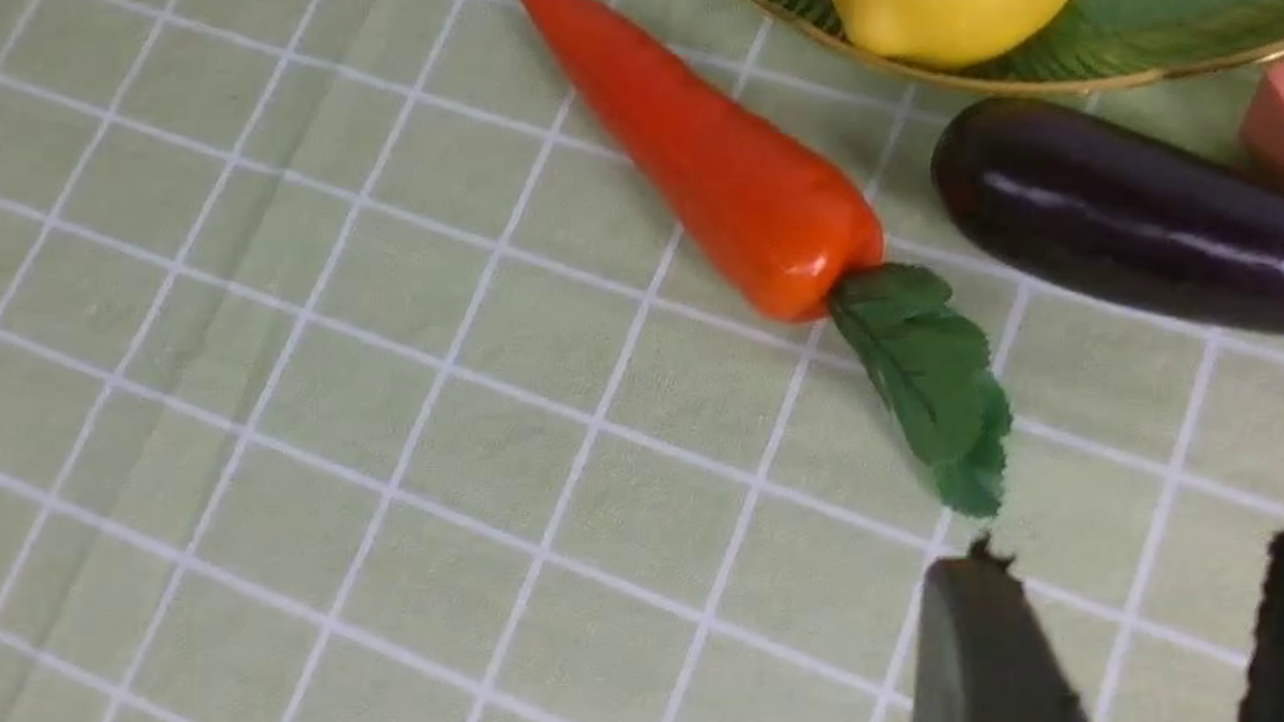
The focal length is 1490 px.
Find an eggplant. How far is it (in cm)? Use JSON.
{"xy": [1121, 218], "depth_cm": 37.2}
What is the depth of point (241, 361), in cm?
44.9
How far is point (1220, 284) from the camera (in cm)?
37.0
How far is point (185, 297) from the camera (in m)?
0.462
